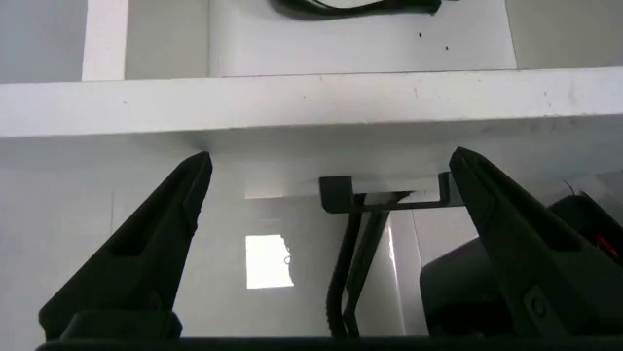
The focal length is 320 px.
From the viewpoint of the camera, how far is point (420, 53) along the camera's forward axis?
293 millimetres

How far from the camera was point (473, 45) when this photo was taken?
11.64 inches

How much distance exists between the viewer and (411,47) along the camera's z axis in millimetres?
294

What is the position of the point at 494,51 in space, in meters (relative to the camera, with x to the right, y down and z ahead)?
(0.172, -0.123, 0.296)

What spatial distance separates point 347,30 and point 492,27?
5.42 inches

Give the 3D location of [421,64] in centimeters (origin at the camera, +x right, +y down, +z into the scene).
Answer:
(10.1, -10.8, 29.0)

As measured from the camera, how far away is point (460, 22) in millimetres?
300

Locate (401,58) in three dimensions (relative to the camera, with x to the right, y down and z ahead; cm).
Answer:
(8.4, -11.5, 29.2)

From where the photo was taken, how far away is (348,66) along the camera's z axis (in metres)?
0.289

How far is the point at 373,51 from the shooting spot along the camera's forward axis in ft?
0.964

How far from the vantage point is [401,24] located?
0.976 feet

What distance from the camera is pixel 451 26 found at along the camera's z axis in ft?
0.984

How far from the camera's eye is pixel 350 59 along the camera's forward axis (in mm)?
291
